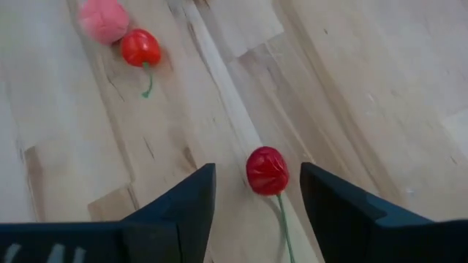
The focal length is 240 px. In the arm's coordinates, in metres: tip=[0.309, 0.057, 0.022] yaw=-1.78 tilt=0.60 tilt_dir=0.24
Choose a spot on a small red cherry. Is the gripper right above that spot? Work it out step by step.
Small red cherry: at (267, 169)
Spot straight below the gripper: (267, 173)
Error right in the image ≈ 0.001 m
Error up in the image ≈ 0.002 m
Image right, in the arm's axes = (cos(yaw), sin(yaw)) = (cos(-1.78), sin(-1.78)) = (-0.208, -0.978)
Image up, in the arm's axes = (-sin(yaw), cos(yaw)) = (0.978, -0.208)
Move = error right × image right + error up × image up = 0.001 × (-0.208, -0.978) + 0.002 × (0.978, -0.208) = (0.002, -0.001) m
New position = tip + move = (0.309, 0.057) + (0.002, -0.001) = (0.311, 0.056) m
Distance to move = √(0.002² + (-0.001)²) = 0.002 m
Lined up (within 0.02 m)? 0.002 < 0.02, so yes
